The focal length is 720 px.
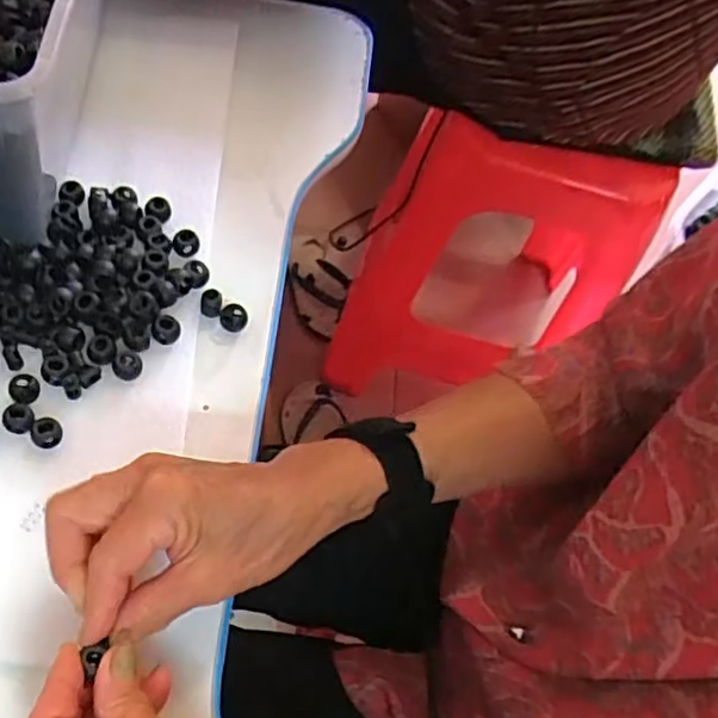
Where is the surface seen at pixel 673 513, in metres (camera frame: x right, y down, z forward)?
(0.130, 0.070, 0.342)

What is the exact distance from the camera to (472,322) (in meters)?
1.426

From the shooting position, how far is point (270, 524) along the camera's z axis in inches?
12.46

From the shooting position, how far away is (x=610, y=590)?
0.350 meters

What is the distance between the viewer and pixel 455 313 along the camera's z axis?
55.77 inches

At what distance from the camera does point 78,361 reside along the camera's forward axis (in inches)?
16.19

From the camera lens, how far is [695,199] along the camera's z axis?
1380 mm

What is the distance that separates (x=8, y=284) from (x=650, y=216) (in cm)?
74.6

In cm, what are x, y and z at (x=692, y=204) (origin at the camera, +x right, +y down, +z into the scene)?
(52.1, -23.6, 138.5)

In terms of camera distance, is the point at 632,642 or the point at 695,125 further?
the point at 695,125

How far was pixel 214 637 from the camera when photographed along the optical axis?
1.140 feet

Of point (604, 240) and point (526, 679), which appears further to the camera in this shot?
point (604, 240)

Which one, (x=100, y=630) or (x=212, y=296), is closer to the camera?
(x=100, y=630)

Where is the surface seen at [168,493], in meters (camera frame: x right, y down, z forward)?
(-0.083, 0.059, 0.299)

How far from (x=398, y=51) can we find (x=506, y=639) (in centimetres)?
75.4

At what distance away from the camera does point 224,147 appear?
0.574 metres

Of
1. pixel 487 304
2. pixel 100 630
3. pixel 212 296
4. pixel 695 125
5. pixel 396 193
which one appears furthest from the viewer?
pixel 487 304

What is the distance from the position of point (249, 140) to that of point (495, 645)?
1.317ft

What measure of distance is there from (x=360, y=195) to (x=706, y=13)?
0.701m

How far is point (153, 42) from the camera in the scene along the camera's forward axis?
60.3 centimetres

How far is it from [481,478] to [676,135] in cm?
65.9

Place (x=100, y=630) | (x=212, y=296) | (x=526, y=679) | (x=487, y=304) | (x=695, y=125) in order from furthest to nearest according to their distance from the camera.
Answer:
1. (x=487, y=304)
2. (x=695, y=125)
3. (x=212, y=296)
4. (x=526, y=679)
5. (x=100, y=630)

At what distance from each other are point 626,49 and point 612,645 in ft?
2.038
